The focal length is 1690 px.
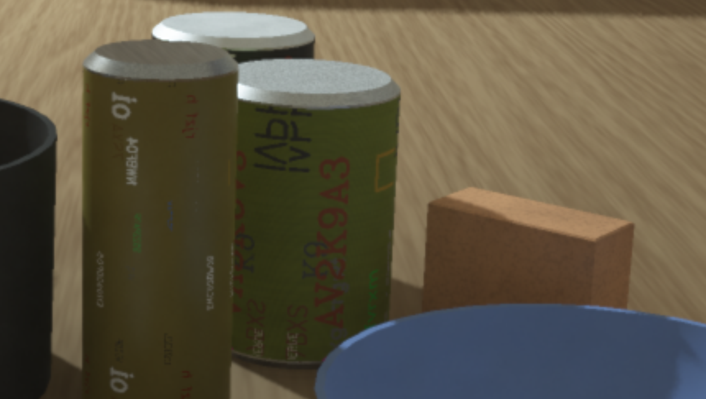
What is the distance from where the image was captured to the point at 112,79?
1.810 ft

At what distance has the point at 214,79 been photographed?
55.7cm

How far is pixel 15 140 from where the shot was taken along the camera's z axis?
26.02 inches

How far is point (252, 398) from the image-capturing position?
24.83 inches

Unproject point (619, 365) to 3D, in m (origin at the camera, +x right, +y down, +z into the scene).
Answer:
(0.094, 0.058, 0.606)

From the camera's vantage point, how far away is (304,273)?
64.5 cm

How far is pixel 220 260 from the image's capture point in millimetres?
578

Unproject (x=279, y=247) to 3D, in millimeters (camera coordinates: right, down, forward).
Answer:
(-28, 18, 643)

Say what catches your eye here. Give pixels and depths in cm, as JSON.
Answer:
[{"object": "can", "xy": [312, 207], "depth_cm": 63.9}]

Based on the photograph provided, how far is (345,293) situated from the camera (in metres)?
0.65

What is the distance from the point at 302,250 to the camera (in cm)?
64.3
